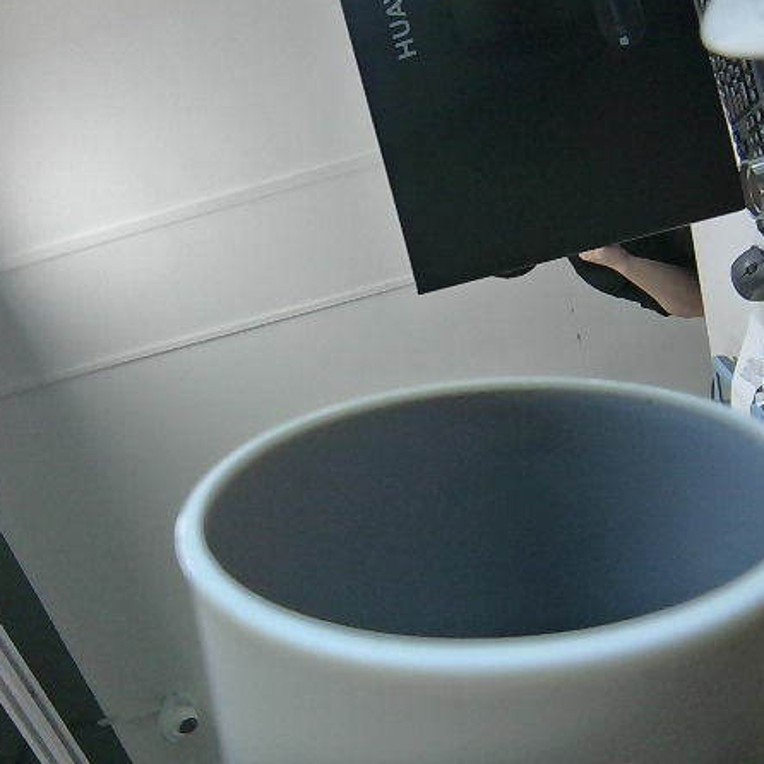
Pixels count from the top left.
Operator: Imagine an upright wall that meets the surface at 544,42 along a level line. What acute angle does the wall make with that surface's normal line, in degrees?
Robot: 88
